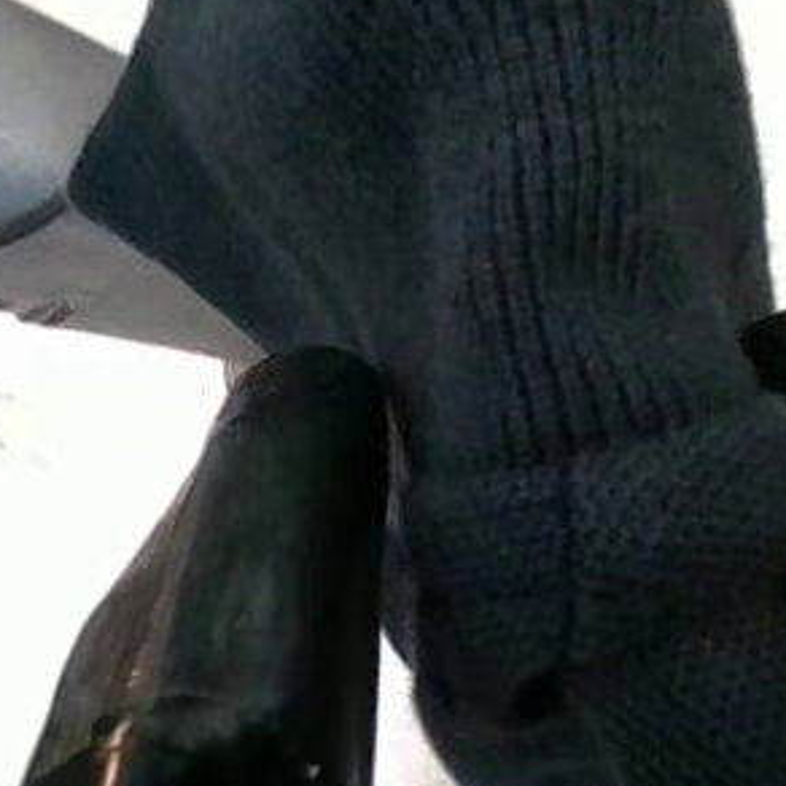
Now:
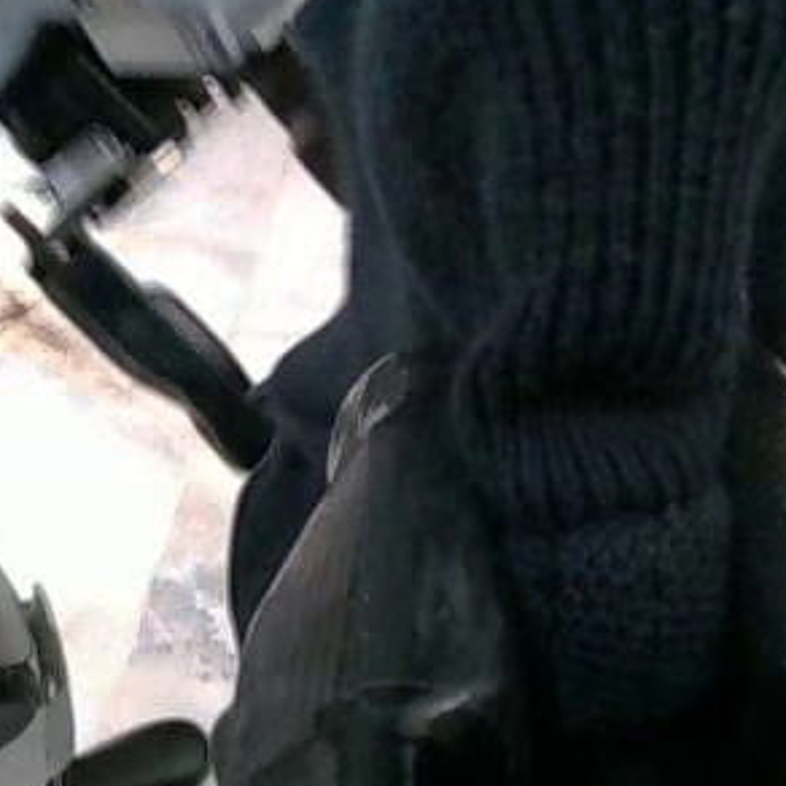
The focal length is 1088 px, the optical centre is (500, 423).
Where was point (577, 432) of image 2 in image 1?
moved
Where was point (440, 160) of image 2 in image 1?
on the gripper
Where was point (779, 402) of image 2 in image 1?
on the gripper
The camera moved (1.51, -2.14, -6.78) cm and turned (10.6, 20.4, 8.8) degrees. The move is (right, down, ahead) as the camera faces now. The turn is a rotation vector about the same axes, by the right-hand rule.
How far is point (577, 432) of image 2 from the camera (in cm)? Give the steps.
Same point in image 1: it moved, so can't triangulate
Depth by eye: about 6.4 cm
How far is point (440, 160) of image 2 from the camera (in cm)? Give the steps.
Same point in image 1: it moves with the camera, so can't triangulate
Depth by eye: about 6.5 cm
